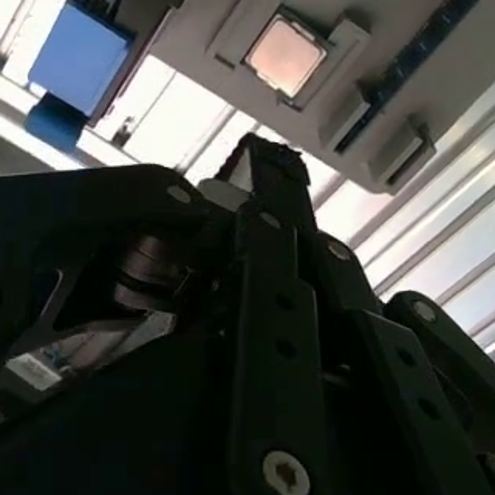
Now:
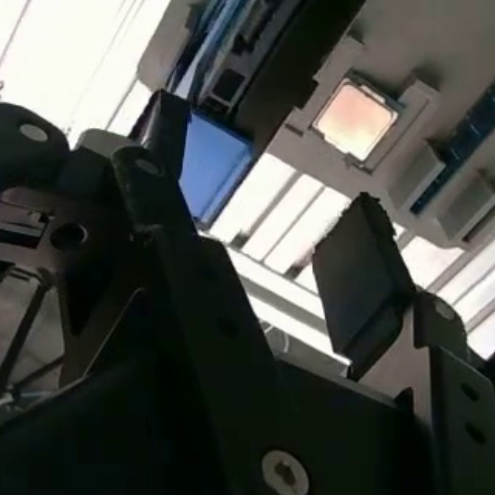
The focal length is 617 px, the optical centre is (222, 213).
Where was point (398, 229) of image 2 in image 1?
[329, 172]
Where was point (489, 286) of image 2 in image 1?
[418, 234]
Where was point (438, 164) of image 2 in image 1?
[362, 105]
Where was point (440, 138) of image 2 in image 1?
[369, 81]
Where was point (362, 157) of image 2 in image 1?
[292, 94]
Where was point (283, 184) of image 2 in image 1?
[219, 120]
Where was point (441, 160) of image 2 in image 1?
[367, 101]
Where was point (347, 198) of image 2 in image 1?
[281, 138]
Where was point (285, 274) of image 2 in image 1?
hidden
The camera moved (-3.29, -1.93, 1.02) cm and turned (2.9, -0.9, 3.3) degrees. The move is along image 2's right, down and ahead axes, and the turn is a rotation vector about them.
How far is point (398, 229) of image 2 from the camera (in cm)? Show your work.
Match in image 1: (329, 172)
Lens distortion: small
With the camera's turn undone = (329, 172) rotated by (-2.9, 0.9, -3.3) degrees = (337, 197)
Disparity in x = 337 - 398 = -61 px
Pixels from centre = 337 - 222 = 115 px
Depth = (focal length * move right - pixels from centre * move ahead) / disparity = (617 * (-3.29) - 115 * 1.02) / (-61) = (-2029.93 - 117.3) / (-61) = -2147.23 / (-61) = 35.2 cm
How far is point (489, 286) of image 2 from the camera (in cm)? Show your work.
Match in image 1: (418, 234)
Lens distortion: small
With the camera's turn undone = (418, 234) rotated by (-2.9, 0.9, -3.3) degrees = (431, 254)
Disparity in x = 431 - 489 = -58 px
Pixels from centre = 431 - 222 = 209 px
Depth = (focal length * move right - pixels from centre * move ahead) / disparity = (617 * (-3.29) - 209 * 1.02) / (-58) = (-2029.93 - 213.18) / (-58) = -2243.11 / (-58) = 38.7 cm
